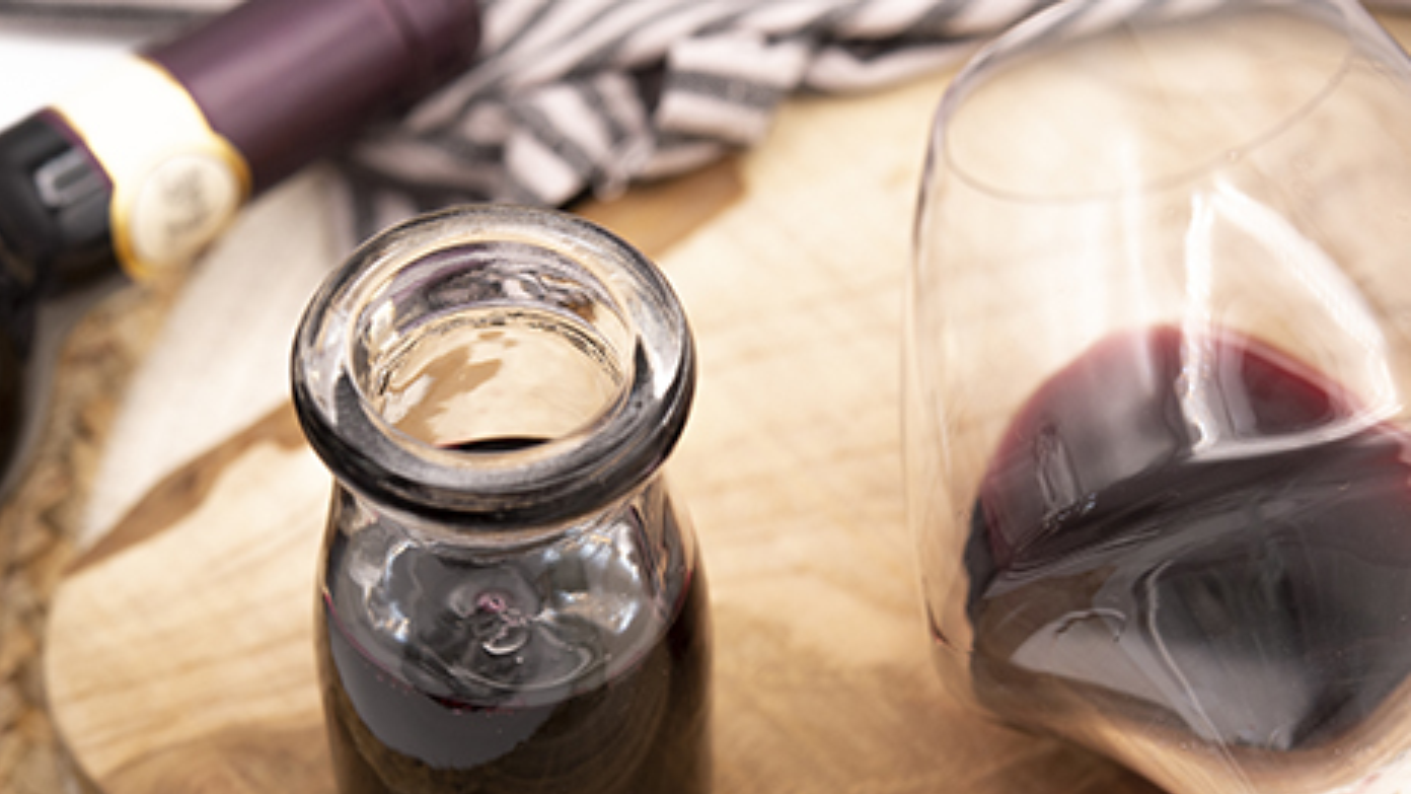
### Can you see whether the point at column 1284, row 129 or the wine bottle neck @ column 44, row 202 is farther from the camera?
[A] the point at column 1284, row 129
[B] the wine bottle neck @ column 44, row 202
B

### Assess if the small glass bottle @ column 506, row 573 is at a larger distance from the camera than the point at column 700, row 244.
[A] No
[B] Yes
A

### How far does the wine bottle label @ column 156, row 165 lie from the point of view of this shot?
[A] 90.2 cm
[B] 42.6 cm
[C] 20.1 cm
B

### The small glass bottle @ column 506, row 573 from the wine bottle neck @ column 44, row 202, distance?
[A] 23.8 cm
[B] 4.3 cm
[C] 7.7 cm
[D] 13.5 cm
D

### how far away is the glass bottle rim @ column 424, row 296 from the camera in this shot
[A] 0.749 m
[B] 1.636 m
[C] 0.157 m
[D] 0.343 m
D

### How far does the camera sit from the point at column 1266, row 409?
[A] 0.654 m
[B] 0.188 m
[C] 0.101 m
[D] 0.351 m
D

